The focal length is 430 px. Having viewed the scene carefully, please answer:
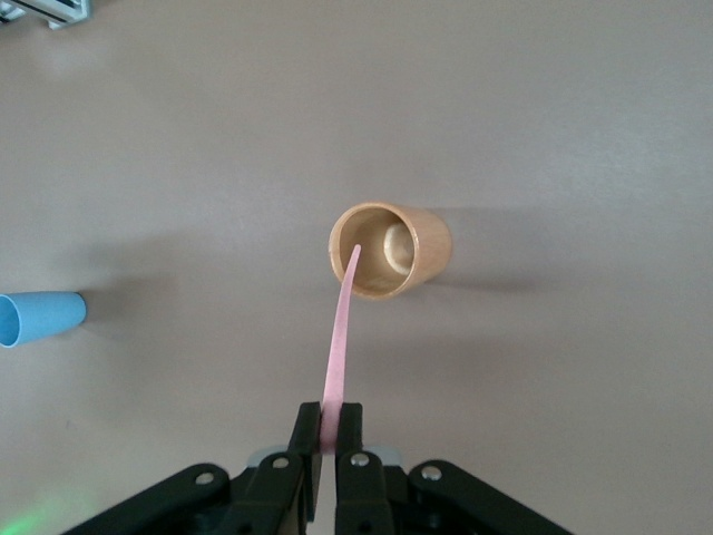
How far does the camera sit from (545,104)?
15.79 inches

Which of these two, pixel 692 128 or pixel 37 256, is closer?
pixel 692 128

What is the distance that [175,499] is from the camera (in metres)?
0.100

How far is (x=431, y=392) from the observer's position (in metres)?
0.476

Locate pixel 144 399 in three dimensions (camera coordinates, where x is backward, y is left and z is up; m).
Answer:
(-0.666, 0.335, -0.203)

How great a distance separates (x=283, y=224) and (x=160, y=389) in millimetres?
336

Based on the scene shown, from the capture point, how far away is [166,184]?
601mm

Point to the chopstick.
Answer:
(341, 334)

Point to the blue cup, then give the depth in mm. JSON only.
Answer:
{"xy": [38, 318], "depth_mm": 619}

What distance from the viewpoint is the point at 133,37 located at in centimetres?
59.7

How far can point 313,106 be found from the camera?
0.497 metres

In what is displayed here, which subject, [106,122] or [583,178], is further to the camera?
[106,122]

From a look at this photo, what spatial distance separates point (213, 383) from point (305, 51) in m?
0.450

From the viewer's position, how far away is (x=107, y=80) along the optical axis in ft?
2.053

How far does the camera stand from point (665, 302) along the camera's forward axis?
0.379m

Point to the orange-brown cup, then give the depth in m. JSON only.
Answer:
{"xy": [390, 252], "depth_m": 0.469}

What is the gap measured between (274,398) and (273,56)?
1.400ft

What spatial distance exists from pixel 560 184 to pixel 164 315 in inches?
21.53

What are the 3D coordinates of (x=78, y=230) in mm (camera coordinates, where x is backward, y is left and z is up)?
(-686, 451, 63)

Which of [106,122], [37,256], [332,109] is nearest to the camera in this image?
[332,109]
